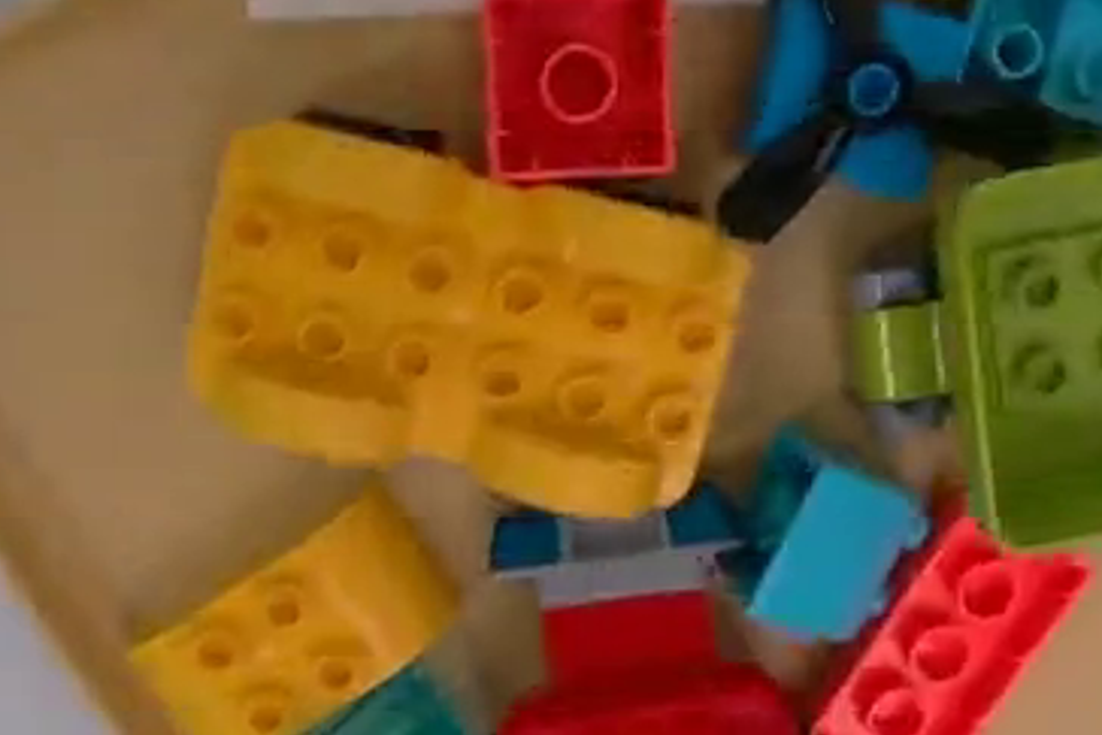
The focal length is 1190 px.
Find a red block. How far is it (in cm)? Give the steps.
Position in the image: (576, 55)
Opposite edges: (489, 85), (667, 79)
Apparent size = sqrt((667 - 489)**2 + (85 - 79)**2) = 178 px
Actual size ~ 3.1 cm
Distance = focal length * actual size / apparent size = 1190 * 3.1 / 178 = 20.7 cm
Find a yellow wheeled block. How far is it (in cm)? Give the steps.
Position in the image: (395, 300)
Opposite edges: (203, 265), (719, 384)
Apparent size = sqrt((719 - 203)**2 + (384 - 265)**2) = 530 px
Actual size ~ 9.7 cm
Distance = focal length * actual size / apparent size = 1190 * 9.7 / 530 = 21.8 cm
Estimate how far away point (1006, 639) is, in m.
0.246
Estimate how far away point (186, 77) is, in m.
0.223
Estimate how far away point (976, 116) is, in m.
0.211
